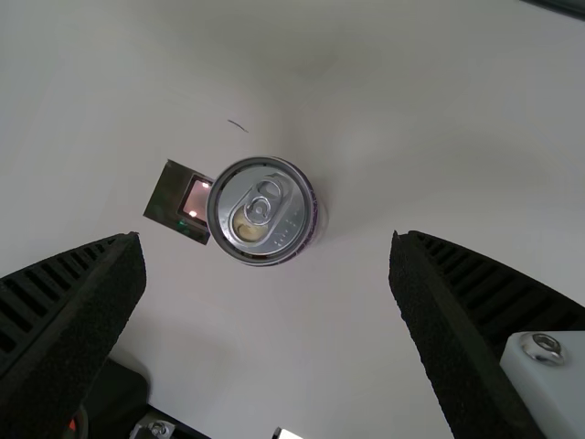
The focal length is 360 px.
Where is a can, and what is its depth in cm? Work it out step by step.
Pixel: (265, 215)
Opposite edges: (213, 236), (311, 186)
Size in pixels = √((311 − 213)² + (236 − 186)²) = 110 px
Physical size ≈ 5.6 cm
Distance = focal length × physical size ÷ size in pixels = 360 × 5.6 ÷ 110 = 18.3 cm
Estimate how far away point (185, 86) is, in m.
0.35
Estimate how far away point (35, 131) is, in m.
0.37
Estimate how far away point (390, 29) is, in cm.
32.6
